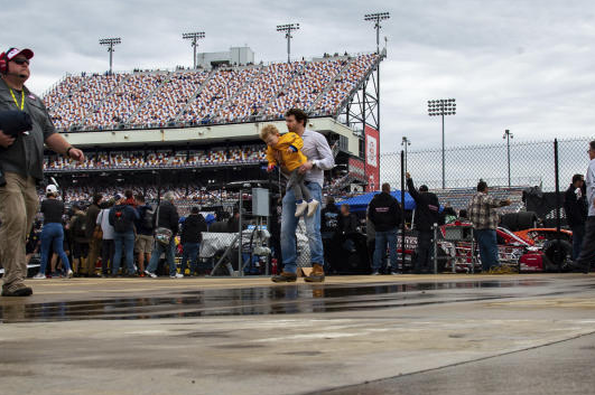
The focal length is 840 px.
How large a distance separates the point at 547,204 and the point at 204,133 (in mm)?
40002

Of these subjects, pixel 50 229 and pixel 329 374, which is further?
pixel 50 229

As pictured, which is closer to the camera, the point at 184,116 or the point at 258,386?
the point at 258,386

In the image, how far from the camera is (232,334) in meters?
2.57

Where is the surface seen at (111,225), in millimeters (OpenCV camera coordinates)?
(-3549, 528, 16207)

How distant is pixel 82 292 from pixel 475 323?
426 centimetres

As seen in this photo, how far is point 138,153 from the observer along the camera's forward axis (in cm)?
5848

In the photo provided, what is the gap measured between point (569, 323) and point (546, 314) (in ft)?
1.31

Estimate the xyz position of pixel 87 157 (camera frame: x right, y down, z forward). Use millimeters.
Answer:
(-14374, -2781, 57955)

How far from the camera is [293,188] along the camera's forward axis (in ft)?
25.6

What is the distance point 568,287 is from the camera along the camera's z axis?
5.79 metres

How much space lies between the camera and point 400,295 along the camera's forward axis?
4.89 meters

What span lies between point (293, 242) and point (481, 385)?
649cm

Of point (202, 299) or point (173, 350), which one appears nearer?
point (173, 350)

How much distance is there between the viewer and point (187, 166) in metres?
54.5

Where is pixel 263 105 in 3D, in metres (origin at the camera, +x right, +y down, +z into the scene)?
(-2.29, -6.24, 57.07)

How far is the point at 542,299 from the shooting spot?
4222 millimetres

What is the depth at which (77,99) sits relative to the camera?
208 ft

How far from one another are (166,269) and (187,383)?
55.4 feet

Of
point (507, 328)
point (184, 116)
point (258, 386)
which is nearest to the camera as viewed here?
point (258, 386)

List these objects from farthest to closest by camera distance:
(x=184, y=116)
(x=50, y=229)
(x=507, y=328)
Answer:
(x=184, y=116)
(x=50, y=229)
(x=507, y=328)

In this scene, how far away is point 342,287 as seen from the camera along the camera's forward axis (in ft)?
22.3

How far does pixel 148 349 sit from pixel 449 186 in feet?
54.6
